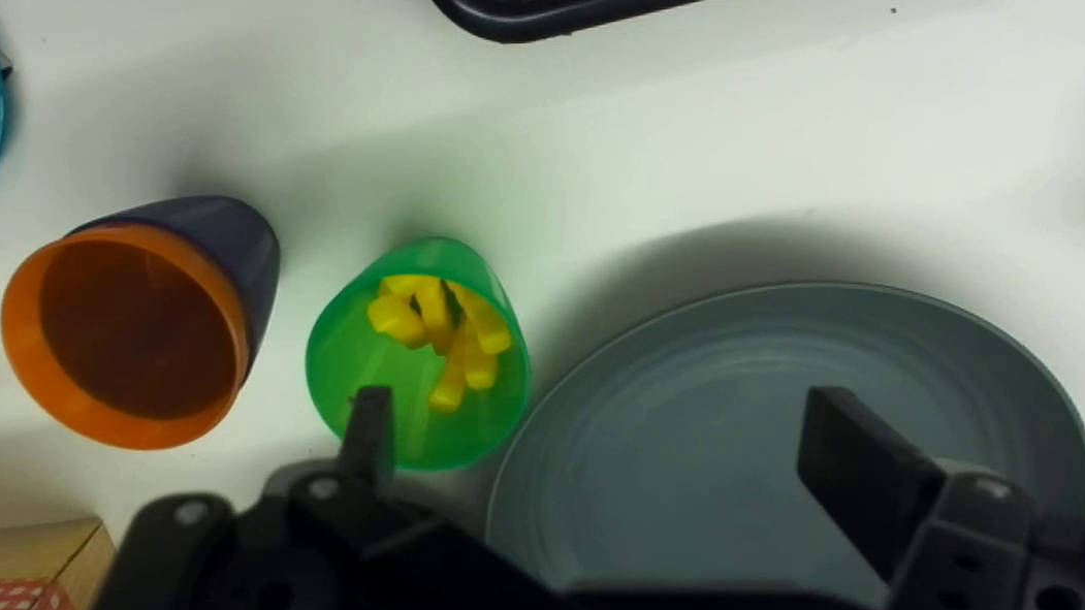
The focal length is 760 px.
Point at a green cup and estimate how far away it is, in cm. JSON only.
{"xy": [342, 359], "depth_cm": 28.0}
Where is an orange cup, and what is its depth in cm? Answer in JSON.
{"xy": [27, 324], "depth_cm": 25.0}
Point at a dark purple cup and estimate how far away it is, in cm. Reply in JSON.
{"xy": [236, 235], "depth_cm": 27.6}
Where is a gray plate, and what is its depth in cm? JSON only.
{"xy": [703, 407], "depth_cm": 33.8}
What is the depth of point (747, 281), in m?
0.319
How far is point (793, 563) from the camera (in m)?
0.368
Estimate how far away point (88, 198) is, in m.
0.327
